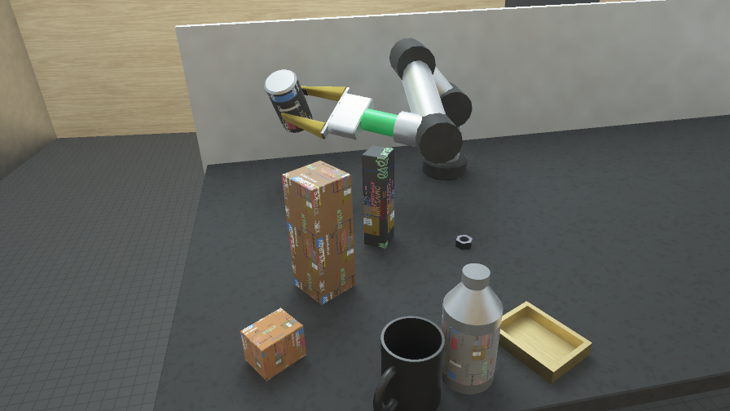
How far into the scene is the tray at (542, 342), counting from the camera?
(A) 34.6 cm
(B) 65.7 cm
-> B
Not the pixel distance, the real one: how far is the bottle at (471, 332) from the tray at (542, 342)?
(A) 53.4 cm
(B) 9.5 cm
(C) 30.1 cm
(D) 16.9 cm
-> D
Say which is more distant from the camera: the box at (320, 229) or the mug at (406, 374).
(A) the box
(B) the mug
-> A
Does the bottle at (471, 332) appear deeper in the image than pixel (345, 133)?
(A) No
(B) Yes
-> A
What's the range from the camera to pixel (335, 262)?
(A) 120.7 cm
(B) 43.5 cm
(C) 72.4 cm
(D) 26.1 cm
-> C
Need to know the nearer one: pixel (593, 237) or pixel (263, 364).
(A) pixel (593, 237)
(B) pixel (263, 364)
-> B
